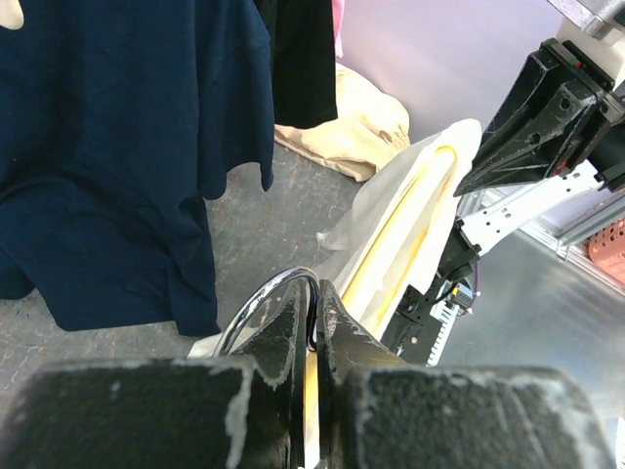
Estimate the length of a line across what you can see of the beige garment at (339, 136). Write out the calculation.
True size ~ 21.0 cm
Opposite edges: (316, 161), (383, 93)
Apparent size = sqrt((383 - 316)**2 + (161 - 93)**2) = 95 px
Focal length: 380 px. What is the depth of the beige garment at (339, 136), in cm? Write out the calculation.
Distance = focal length * true size / apparent size = 380 * 21.0 / 95 = 84.0 cm
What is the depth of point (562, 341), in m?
0.730
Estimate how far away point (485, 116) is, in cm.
79.3
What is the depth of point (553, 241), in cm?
84.9
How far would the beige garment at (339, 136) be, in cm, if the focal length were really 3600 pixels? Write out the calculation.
Distance = focal length * true size / apparent size = 3600 * 21.0 / 95 = 795.8 cm
